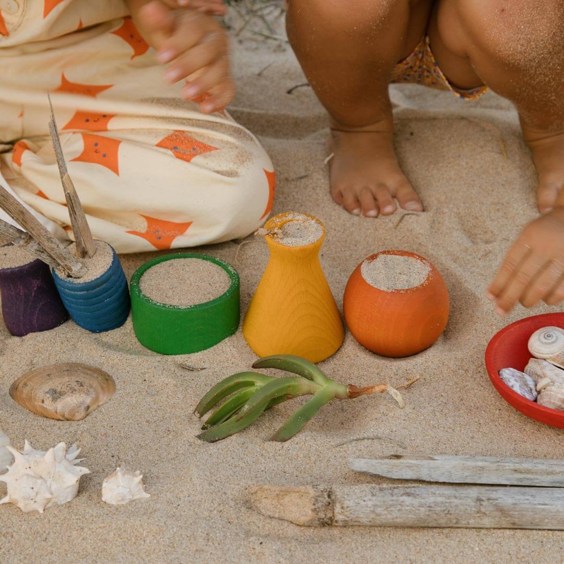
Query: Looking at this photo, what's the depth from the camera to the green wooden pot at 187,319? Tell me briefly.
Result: Depth: 67.1 centimeters.
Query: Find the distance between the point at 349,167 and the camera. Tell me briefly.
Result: 83.1 centimeters or so.
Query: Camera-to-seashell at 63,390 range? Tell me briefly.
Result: It's roughly 64.1 centimeters from the lens.
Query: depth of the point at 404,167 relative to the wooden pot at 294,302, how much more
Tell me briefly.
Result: 18.5 centimeters farther.
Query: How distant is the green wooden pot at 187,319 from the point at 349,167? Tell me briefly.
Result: It's about 22.7 centimeters.
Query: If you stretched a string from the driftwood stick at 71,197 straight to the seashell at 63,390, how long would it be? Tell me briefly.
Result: It comes to 12.2 centimeters.
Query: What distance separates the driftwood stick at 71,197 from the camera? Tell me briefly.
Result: It's roughly 66.4 centimeters from the lens.
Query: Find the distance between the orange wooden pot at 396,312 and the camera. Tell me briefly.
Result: About 65.5 centimeters.
